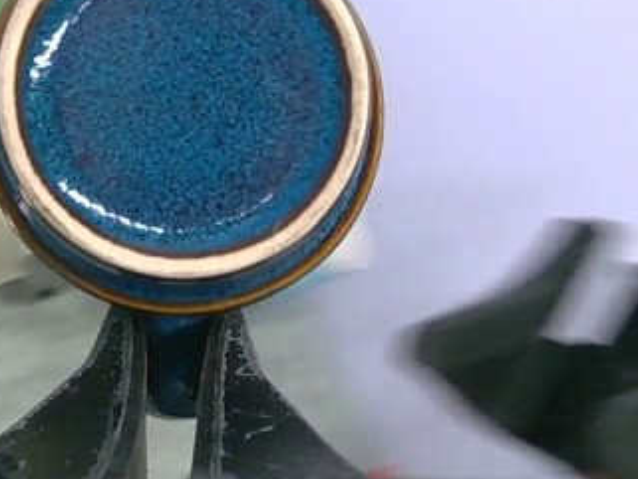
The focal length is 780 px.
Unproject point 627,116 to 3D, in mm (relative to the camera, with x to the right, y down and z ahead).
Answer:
(260, -106, 697)

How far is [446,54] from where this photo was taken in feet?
2.498

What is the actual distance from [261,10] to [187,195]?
29 mm

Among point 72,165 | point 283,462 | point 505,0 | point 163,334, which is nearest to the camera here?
point 283,462

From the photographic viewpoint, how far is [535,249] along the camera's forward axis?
2.438 feet

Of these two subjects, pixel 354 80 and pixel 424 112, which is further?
pixel 424 112

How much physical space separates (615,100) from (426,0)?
0.198 m

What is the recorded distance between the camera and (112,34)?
105 millimetres

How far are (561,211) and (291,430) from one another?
68.1 centimetres

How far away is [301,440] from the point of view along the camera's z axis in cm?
8.4

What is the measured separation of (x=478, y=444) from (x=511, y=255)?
190 millimetres

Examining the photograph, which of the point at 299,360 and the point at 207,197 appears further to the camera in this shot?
the point at 299,360

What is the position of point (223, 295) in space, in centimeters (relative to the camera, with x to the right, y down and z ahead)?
(-1.4, 0.8, 11.1)

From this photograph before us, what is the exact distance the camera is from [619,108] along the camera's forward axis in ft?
2.291

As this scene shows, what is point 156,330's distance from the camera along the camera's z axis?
0.125 meters

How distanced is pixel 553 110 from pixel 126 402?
2.242 feet

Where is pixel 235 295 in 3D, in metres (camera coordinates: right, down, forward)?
(-0.012, 0.008, 0.111)

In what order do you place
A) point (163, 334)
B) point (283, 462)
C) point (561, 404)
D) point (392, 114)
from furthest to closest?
point (392, 114), point (561, 404), point (163, 334), point (283, 462)

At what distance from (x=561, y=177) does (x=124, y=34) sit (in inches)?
26.24

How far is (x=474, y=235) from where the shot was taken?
2.516 feet

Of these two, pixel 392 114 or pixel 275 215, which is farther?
pixel 392 114

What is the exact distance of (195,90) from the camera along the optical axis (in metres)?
0.107

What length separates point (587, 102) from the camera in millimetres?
709
